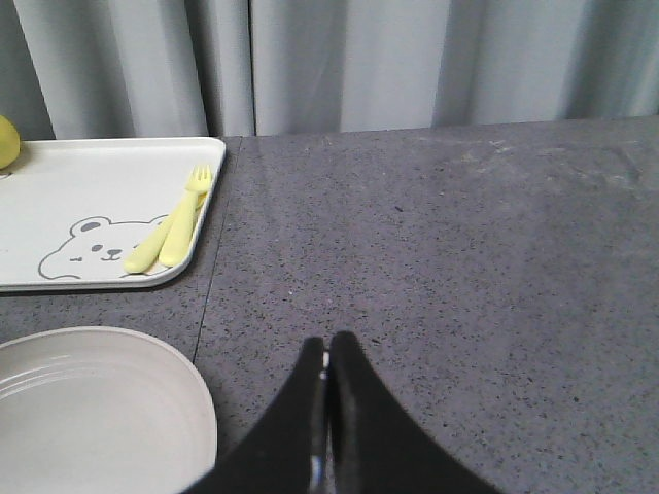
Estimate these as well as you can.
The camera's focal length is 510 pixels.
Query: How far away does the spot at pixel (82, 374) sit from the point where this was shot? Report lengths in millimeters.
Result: around 329mm
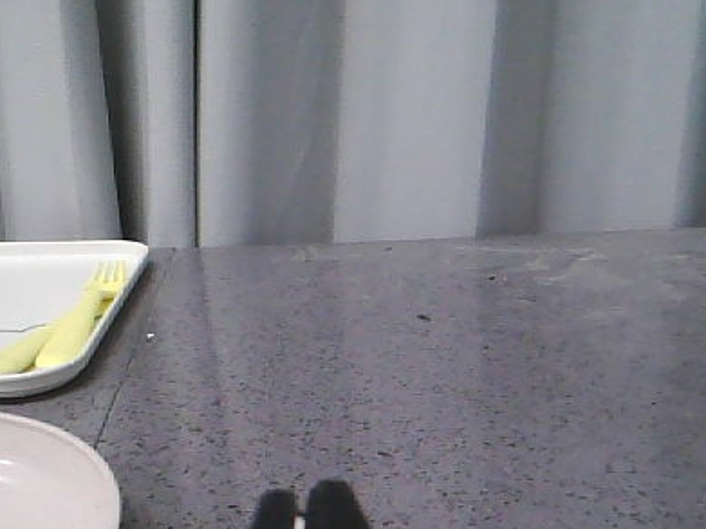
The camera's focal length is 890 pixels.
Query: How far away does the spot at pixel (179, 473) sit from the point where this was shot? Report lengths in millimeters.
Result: around 358mm
